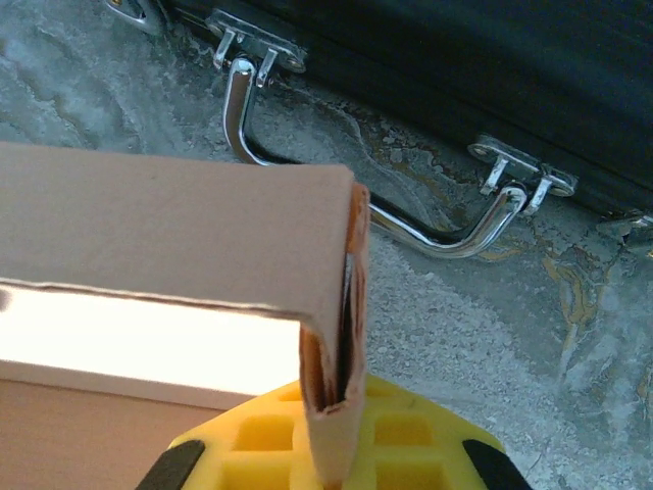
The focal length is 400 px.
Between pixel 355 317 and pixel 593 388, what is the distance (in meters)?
0.136

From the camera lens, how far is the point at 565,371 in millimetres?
150

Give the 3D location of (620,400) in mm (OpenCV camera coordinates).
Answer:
(111, 59, 149)

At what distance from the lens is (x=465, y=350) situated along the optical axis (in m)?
0.150

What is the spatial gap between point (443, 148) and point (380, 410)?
0.373 feet

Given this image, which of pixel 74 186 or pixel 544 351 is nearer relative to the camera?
pixel 74 186

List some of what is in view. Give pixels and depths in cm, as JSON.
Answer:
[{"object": "black case", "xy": [459, 61], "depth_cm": 10.1}]

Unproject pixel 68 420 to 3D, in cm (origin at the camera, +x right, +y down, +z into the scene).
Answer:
(-9.4, 6.3, 14.3)

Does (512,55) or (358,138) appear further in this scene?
(358,138)

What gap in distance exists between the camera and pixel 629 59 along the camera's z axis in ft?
0.308

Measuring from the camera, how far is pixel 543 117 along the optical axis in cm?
10.3

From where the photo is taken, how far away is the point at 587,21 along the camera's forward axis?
94mm

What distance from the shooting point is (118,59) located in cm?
15.8

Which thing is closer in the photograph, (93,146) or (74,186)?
(74,186)

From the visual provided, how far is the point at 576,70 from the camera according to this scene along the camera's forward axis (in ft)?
0.310

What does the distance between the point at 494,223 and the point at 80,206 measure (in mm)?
116

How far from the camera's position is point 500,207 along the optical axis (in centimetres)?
12.8

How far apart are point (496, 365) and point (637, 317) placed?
58mm
